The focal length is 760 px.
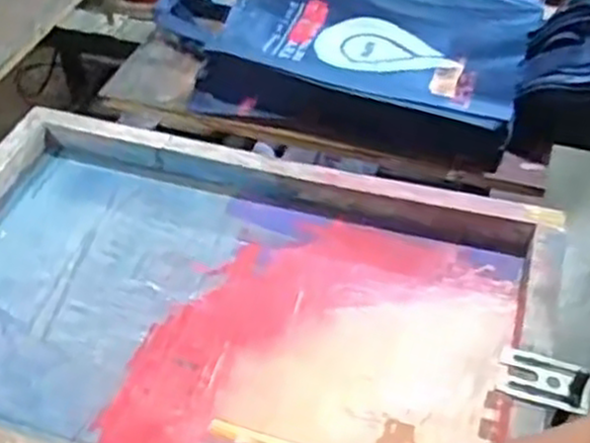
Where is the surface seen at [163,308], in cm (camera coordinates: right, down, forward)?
(-13.8, 9.2, 78.6)

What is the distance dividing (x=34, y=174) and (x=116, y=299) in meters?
0.218

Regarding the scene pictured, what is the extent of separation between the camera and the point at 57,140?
96.0 centimetres

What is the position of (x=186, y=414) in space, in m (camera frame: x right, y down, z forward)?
(-0.101, 0.180, 0.692)

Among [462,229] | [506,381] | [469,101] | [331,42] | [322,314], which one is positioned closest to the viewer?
[506,381]

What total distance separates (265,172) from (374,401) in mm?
319

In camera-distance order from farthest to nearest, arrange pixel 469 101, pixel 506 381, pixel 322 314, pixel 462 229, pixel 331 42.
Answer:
pixel 331 42, pixel 469 101, pixel 462 229, pixel 322 314, pixel 506 381

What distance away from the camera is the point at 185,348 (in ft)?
2.456

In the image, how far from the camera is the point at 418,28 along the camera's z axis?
113.3 centimetres

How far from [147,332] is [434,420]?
11.61 inches

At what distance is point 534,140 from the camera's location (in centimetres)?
106.5

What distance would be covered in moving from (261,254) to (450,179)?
28.6 centimetres

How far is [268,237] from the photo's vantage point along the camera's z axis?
0.848m

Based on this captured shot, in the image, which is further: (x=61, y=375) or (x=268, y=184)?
(x=268, y=184)

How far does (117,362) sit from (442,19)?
70.6cm

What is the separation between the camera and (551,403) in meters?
0.674

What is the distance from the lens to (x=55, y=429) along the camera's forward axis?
26.83 inches

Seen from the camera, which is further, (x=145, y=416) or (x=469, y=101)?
(x=469, y=101)

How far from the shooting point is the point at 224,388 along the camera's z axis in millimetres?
712

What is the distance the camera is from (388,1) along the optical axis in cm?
115.2

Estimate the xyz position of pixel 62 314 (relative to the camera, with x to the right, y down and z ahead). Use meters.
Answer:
(-0.244, 0.099, 0.784)

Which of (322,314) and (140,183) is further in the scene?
(140,183)

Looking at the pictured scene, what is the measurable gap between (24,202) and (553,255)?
59.6 centimetres
